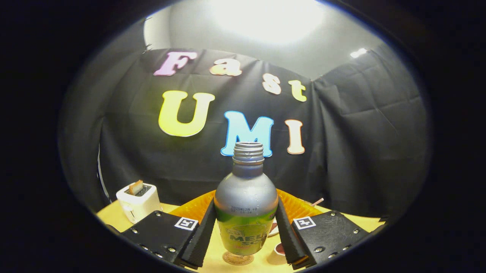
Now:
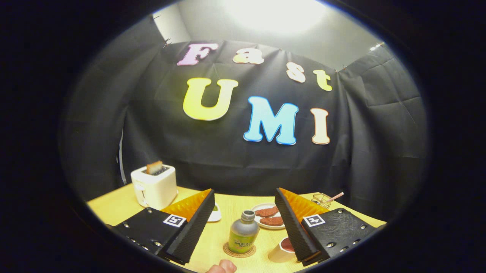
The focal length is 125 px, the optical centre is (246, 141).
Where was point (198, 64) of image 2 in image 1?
[175, 74]
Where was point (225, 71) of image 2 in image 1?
[202, 83]
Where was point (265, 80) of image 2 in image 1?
[241, 93]
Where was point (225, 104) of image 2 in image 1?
[202, 120]
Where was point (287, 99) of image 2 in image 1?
[263, 112]
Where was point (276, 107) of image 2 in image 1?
[251, 121]
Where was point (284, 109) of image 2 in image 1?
[260, 123]
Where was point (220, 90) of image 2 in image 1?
[196, 105]
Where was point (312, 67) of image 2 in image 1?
[287, 78]
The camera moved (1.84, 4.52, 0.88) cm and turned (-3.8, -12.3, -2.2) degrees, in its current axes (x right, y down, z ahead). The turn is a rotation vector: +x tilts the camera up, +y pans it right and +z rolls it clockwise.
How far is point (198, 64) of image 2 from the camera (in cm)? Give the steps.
Match in image 1: (175, 74)
Lens distortion: too large to triangulate
Depth ≈ 63.6 cm
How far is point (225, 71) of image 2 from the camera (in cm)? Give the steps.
Match in image 1: (202, 83)
Lens distortion: too large to triangulate
Depth ≈ 66.3 cm
